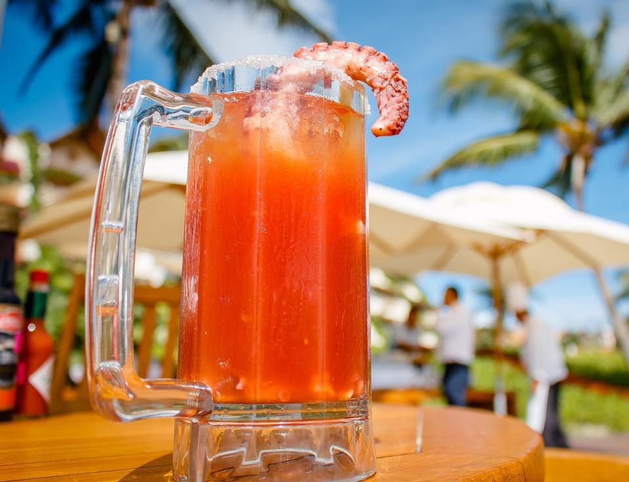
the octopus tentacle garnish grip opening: 1.4 centimetres
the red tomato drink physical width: 7.2 centimetres
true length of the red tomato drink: 12.4 centimetres
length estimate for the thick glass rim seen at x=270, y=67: 6.8 centimetres
